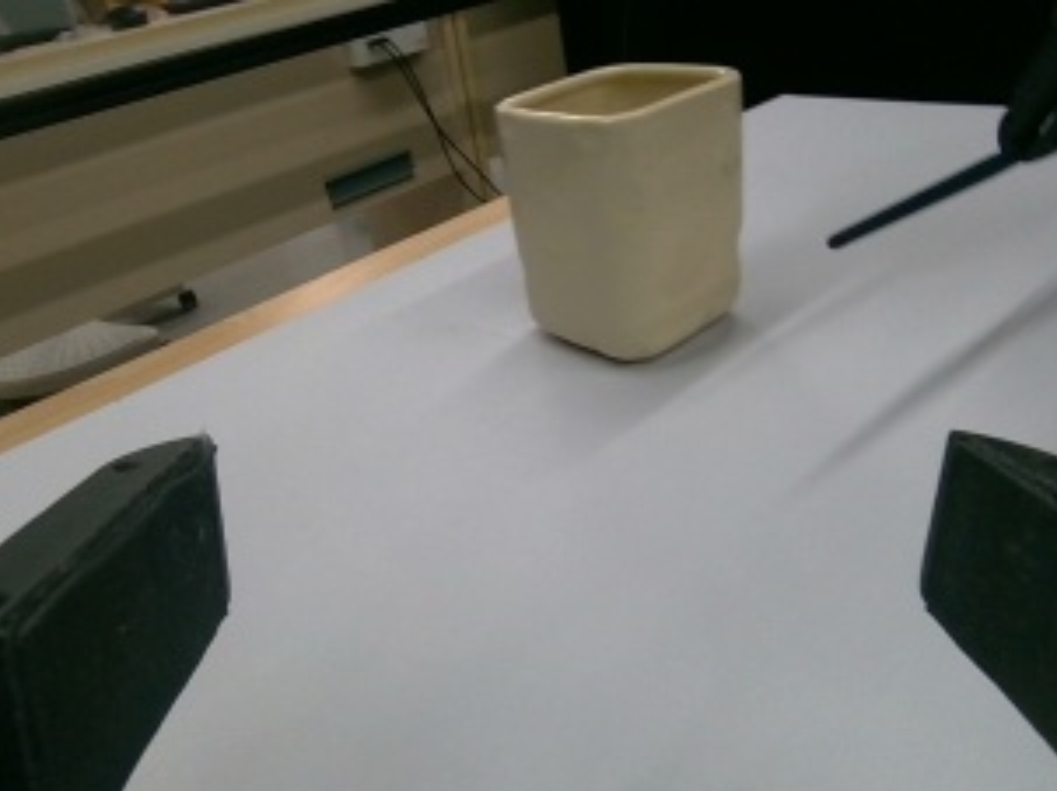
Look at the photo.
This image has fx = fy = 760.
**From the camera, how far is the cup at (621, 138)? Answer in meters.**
I'd estimate 0.274 m.

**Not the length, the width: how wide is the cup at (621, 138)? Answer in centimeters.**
I'd say 9.7 cm.

